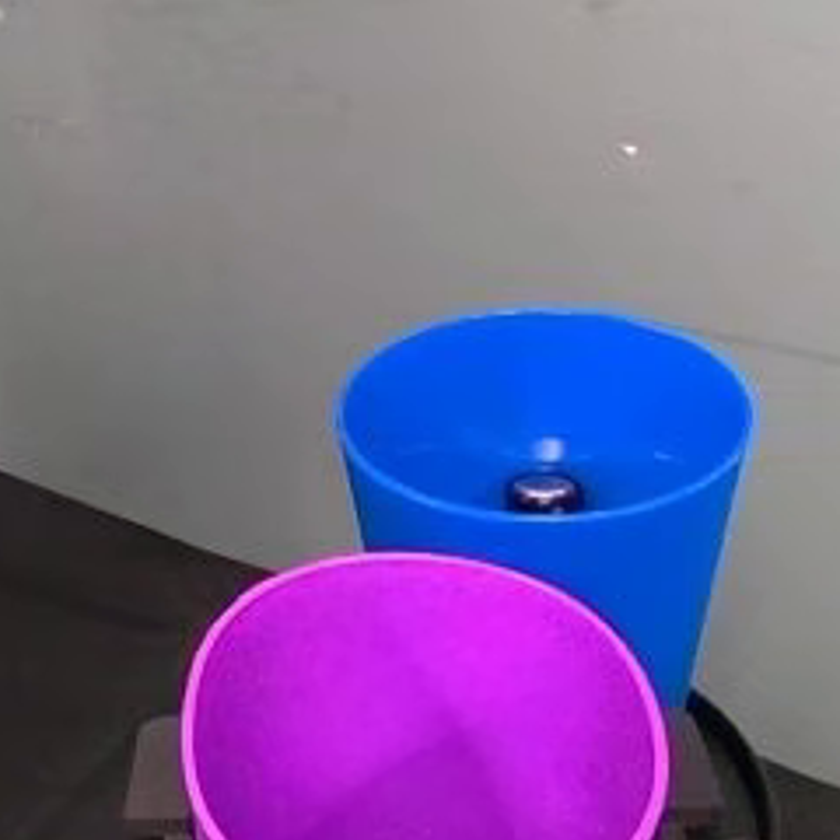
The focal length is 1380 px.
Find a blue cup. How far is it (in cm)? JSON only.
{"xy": [484, 418], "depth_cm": 24.6}
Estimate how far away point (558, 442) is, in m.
0.250
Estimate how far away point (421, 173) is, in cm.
73.0
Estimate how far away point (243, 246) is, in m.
0.830
